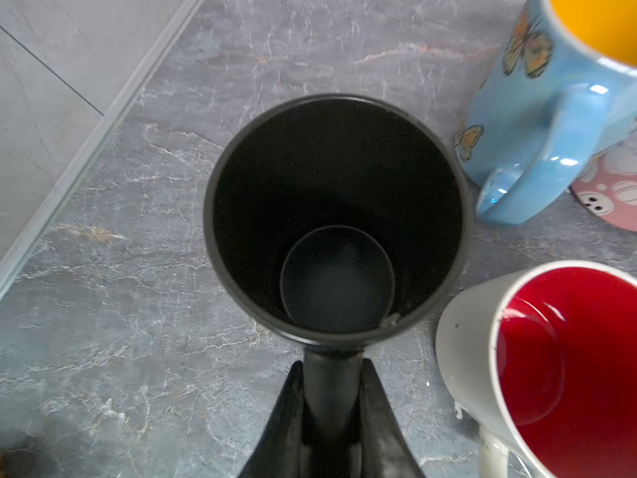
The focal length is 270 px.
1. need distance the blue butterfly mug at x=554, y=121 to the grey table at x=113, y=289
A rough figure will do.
299 mm.
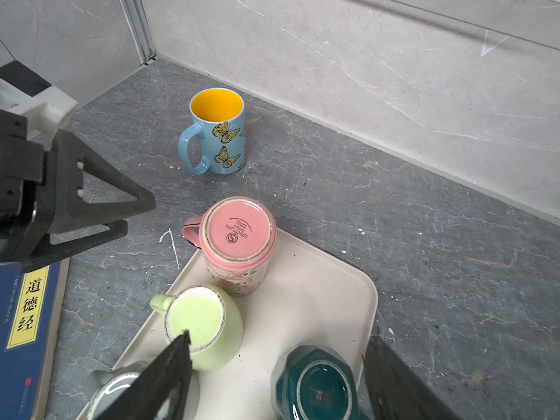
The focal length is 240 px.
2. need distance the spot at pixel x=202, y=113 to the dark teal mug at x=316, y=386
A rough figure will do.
390 mm.
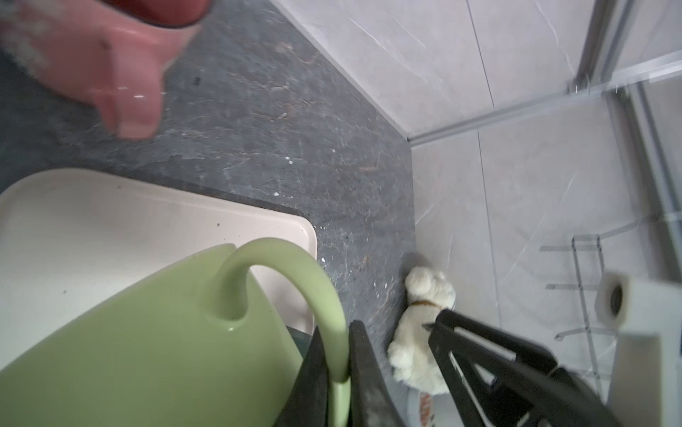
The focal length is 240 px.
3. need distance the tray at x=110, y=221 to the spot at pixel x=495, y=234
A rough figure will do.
720 mm.
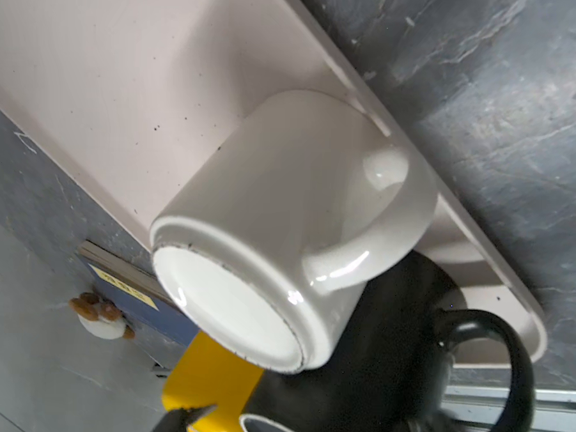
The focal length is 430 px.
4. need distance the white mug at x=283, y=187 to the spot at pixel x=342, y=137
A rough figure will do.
31 mm.
